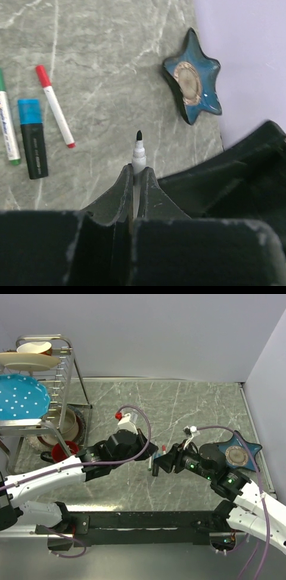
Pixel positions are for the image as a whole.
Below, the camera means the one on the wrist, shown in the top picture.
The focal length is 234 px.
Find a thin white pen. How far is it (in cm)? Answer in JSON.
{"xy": [138, 156], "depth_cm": 14.1}
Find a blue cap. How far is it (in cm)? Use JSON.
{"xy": [30, 111], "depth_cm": 30.1}
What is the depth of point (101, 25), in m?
0.405
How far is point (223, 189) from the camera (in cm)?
19.4
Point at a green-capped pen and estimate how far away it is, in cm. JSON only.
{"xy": [5, 119], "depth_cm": 28.9}
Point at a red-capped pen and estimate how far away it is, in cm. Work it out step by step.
Pixel: (57, 109)
Edge pixels: (38, 65), (72, 148)
Apparent span = √((72 − 38)² + (148 − 65)²) = 90 px
Physical span ≈ 12.4 cm
Depth = focal length × physical span / apparent span = 234 × 12.4 / 90 = 32.2 cm
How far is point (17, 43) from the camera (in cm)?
31.1
